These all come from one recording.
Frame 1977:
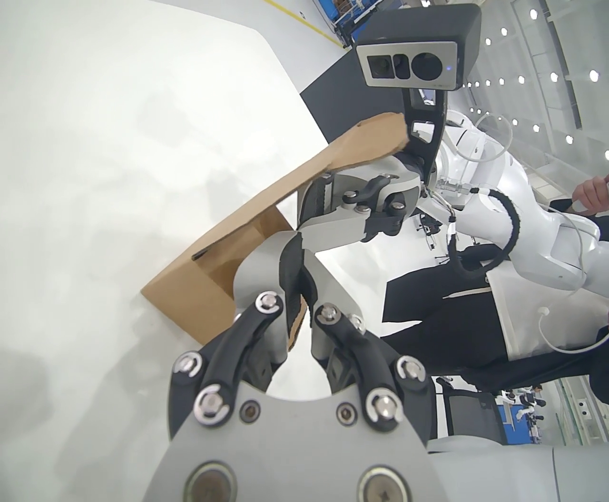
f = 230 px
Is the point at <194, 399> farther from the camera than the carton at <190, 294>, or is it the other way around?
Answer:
carton at <190, 294>
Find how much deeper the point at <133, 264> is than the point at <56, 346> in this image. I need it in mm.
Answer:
44
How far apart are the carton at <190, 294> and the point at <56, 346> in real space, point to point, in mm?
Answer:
76
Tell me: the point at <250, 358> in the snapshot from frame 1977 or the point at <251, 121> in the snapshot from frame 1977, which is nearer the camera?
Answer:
point at <250, 358> in the snapshot from frame 1977
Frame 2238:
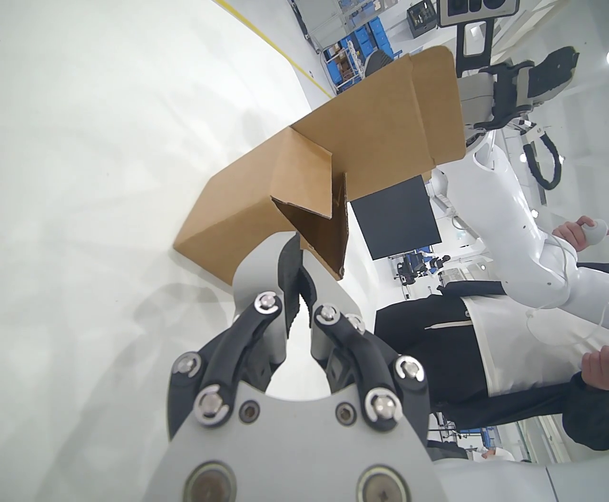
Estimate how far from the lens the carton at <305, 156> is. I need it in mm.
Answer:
150
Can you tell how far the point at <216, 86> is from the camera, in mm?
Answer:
241
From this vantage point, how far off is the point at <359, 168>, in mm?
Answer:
184
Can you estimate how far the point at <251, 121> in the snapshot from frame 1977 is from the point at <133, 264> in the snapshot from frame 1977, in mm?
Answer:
261
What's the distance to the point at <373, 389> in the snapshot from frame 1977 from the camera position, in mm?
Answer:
61
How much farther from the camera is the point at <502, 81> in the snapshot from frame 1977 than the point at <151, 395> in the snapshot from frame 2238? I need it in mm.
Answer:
4354
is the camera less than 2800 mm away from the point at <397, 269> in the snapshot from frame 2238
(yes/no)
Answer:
No
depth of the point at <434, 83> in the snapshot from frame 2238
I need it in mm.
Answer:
127
